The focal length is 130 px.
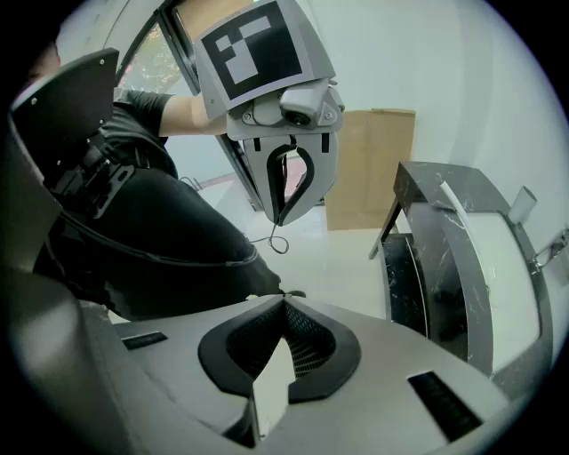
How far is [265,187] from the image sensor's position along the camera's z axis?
0.466ft

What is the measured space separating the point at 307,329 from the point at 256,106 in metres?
0.174

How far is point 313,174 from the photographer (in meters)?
0.126

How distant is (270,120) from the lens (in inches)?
3.85

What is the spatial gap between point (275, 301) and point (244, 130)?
0.502 feet

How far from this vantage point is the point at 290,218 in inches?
6.26

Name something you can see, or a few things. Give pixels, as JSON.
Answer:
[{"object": "brush", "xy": [453, 201]}]

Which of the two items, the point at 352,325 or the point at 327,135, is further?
the point at 327,135

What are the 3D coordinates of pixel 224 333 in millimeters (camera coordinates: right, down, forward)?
(-29, 52, 52)

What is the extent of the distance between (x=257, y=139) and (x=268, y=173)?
0.036 metres

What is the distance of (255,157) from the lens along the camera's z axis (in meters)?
0.125

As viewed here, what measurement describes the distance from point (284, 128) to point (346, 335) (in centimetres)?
15.1

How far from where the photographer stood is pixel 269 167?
13.1 cm

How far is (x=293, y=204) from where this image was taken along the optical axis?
5.85 inches

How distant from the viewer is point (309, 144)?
110 mm

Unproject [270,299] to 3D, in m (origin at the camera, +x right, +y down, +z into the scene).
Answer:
(-0.011, 0.058, 0.099)
